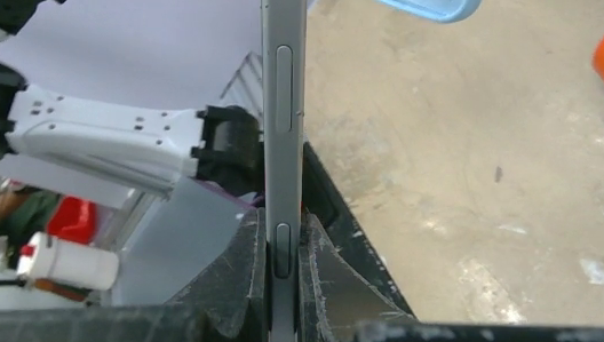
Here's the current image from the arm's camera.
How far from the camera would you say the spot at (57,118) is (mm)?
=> It's 500 millimeters away.
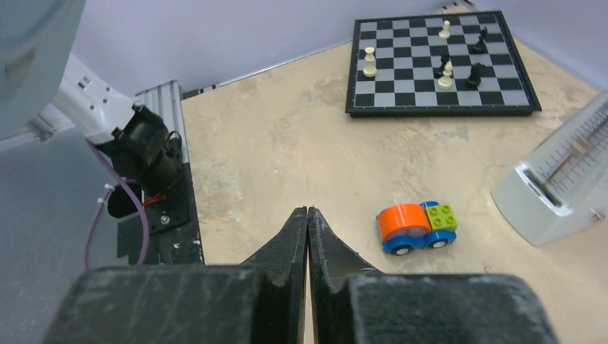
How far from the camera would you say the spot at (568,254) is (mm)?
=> It's 380 millimeters away.
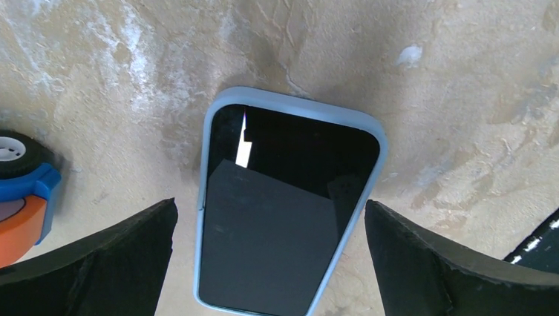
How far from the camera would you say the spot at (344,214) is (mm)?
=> It's 150 millimeters away.
